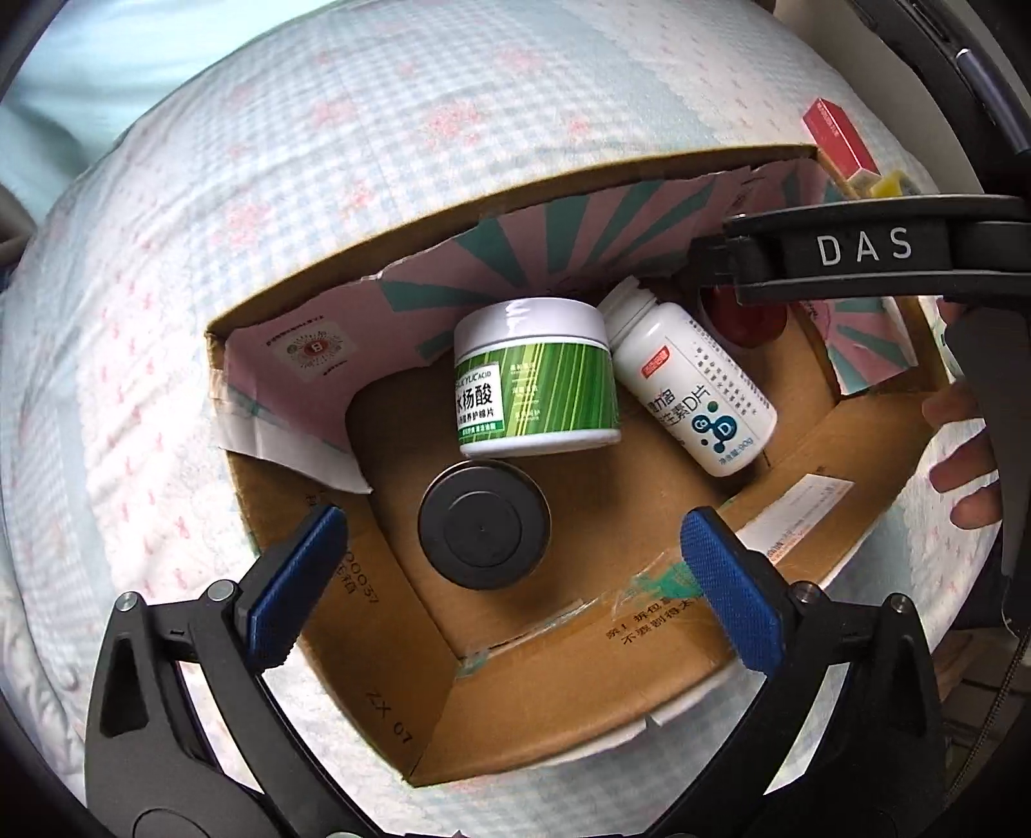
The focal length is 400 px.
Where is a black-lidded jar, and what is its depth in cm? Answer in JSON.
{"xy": [484, 533], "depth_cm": 14.1}
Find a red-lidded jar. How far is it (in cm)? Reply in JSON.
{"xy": [740, 318], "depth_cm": 18.6}
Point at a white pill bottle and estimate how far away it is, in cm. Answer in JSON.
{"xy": [693, 383], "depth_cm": 16.4}
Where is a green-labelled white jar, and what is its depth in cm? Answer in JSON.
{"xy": [534, 381], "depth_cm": 13.9}
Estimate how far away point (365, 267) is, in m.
0.117
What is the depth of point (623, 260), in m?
0.184
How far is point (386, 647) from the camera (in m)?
0.121
